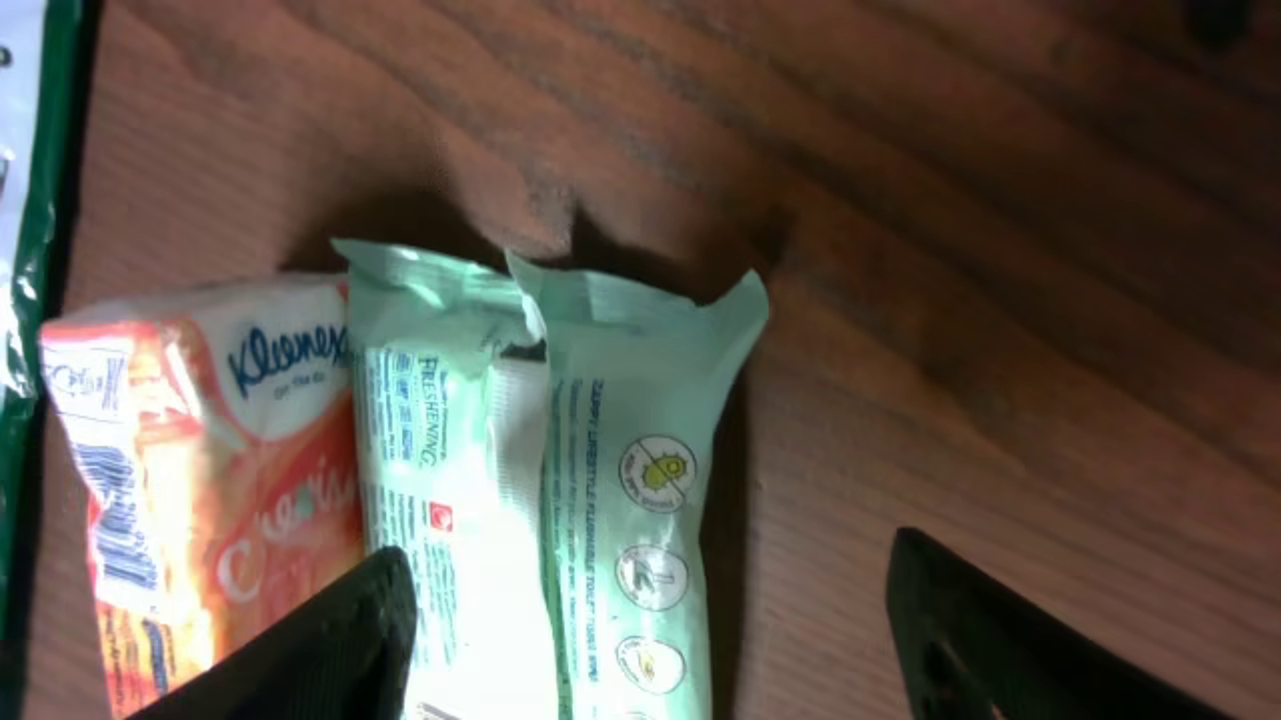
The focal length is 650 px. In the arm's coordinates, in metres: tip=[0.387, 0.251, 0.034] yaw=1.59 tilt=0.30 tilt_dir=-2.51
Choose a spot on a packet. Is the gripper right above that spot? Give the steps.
Packet: at (197, 379)
Spot straight below the gripper: (646, 555)
Gap right in the picture ≈ -0.062 m
Gap up in the picture ≈ 0.031 m
Picture right, in the arm's axes = (cos(yaw), sin(yaw)) = (cos(1.59), sin(1.59)) = (-0.019, 1.000)
Picture up, in the arm's axes = (-sin(yaw), cos(yaw)) = (-1.000, -0.019)
Move = gap right · picture right + gap up · picture up = -0.062 · (-0.019, 1.000) + 0.031 · (-1.000, -0.019) = (-0.030, -0.063) m
Target = tip + move = (0.387, 0.251) + (-0.030, -0.063) = (0.357, 0.188) m
Length of the move = √((-0.030)² + (-0.063)²) = 0.070 m
Lined up (within 0.02 m)? 0.070 ≥ 0.02, so no
